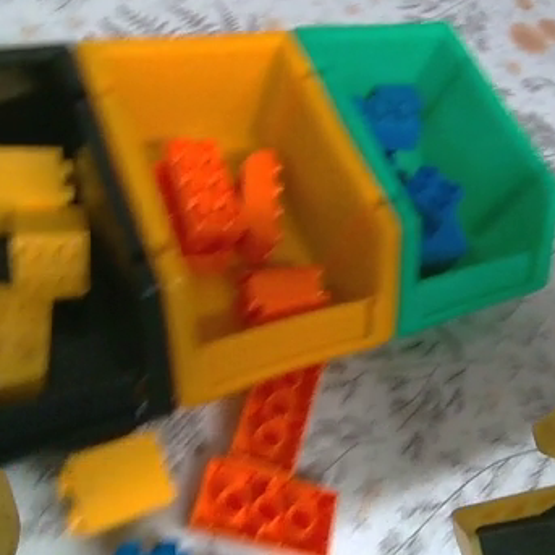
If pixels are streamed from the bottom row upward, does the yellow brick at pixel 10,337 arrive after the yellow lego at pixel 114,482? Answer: yes
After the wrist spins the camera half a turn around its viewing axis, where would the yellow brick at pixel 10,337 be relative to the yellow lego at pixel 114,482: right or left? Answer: right
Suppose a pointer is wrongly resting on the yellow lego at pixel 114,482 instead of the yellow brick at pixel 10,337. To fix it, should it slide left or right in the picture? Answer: left
